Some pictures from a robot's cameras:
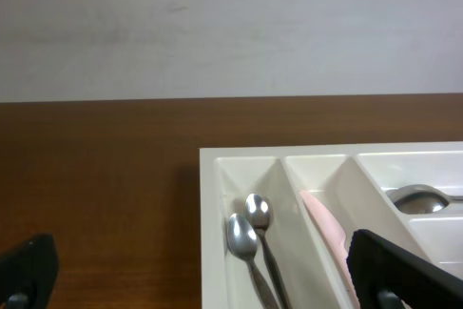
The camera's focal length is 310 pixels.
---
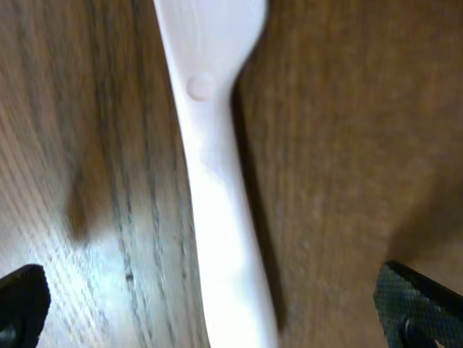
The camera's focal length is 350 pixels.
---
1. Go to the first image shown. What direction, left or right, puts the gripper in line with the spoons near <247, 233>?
Right.
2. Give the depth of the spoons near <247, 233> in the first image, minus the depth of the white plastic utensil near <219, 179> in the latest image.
205 mm.
